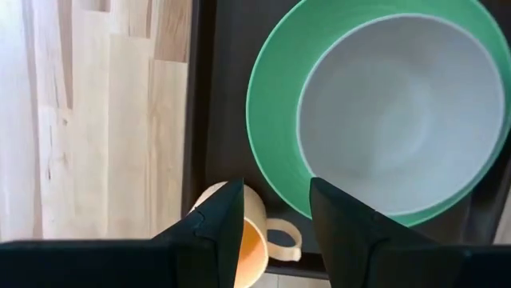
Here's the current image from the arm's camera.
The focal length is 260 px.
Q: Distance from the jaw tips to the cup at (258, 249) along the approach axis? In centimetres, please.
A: ~9.7 centimetres
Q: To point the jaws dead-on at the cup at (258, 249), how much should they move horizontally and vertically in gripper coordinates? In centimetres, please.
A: left by 1.0 centimetres / down by 11.7 centimetres
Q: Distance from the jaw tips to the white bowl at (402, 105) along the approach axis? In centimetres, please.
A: ~17.4 centimetres
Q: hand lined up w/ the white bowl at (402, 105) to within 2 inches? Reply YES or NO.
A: NO
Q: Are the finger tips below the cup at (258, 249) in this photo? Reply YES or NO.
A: NO
